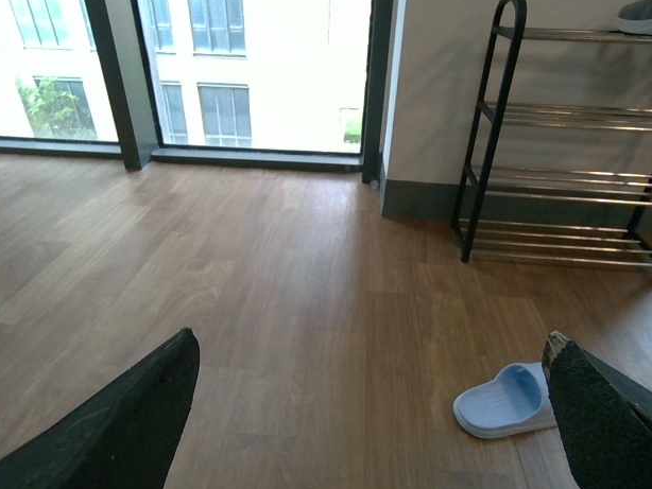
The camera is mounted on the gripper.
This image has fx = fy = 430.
**Question:** As seen in the photo, which lies farther from the camera: the point at column 324, row 451 or the point at column 40, row 196?
**Answer:** point at column 40, row 196

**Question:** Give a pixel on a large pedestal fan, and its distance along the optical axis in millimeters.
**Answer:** Not in the image.

**Question:** depth from camera for the grey shoe at column 646, row 16
Answer in millimeters. Digits only.
**Answer:** 850

